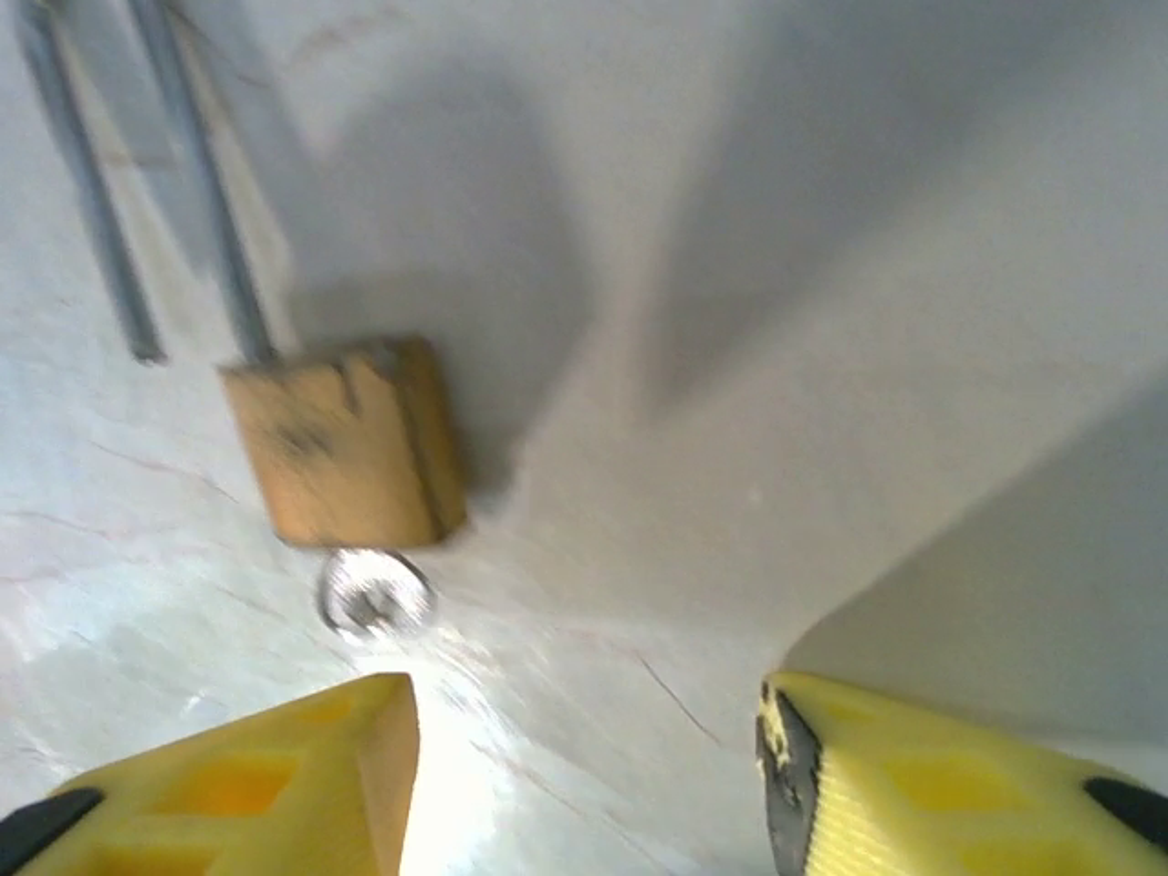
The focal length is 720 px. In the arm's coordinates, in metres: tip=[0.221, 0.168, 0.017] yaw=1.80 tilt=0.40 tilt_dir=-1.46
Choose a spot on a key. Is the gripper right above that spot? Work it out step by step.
Key: at (375, 594)
Where the gripper would land: (613, 662)
Offset right in the picture ~ -0.041 m
Offset up in the picture ~ 0.000 m
Picture right, in the arm's axes = (cos(yaw), sin(yaw)) = (cos(1.80), sin(1.80)) = (-0.227, 0.974)
Picture up, in the arm's axes = (-sin(yaw), cos(yaw)) = (-0.974, -0.227)
Move = offset right * picture right + offset up * picture up = -0.041 * (-0.227, 0.974) + 0.000 * (-0.974, -0.227) = (0.009, -0.040) m
New position = tip + move = (0.221, 0.168) + (0.009, -0.040) = (0.230, 0.128) m
Distance to move = sqrt(0.009**2 + (-0.040)**2) = 0.041 m
Lined up (within 0.02 m)? 0.041 >= 0.02, so no
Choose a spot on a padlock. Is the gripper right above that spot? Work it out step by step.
Padlock: at (347, 444)
Where the gripper would land: (613, 662)
Offset right in the picture ~ -0.030 m
Offset up in the picture ~ 0.034 m
Picture right, in the arm's axes = (cos(yaw), sin(yaw)) = (cos(1.80), sin(1.80)) = (-0.227, 0.974)
Picture up, in the arm's axes = (-sin(yaw), cos(yaw)) = (-0.974, -0.227)
Move = offset right * picture right + offset up * picture up = -0.030 * (-0.227, 0.974) + 0.034 * (-0.974, -0.227) = (-0.026, -0.037) m
New position = tip + move = (0.221, 0.168) + (-0.026, -0.037) = (0.195, 0.131) m
Distance to move = sqrt((-0.026)**2 + (-0.037)**2) = 0.045 m
Lined up (within 0.02 m)? 0.045 >= 0.02, so no
